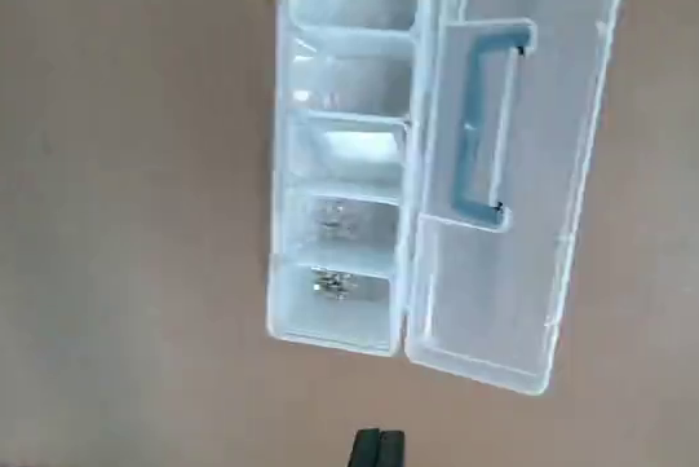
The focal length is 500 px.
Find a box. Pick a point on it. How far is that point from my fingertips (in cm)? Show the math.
Where the fingertips would meet: at (383, 452), depth ≈ 15.6 cm
Box: at (436, 171), depth ≈ 35.8 cm
Forward = object depth - fingertip depth = 35.8 - 15.6 = 20.2 cm
Right of the fingertips ≈ 2.6 cm
Down from the fingertips ≈ -13.0 cm
Total distance = √(forward² + right² + down²) = √(20.2² + 2.6² + (-13.0)²) = 24.2 cm
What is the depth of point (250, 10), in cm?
43.5
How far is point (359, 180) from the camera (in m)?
0.406
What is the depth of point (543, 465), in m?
0.499
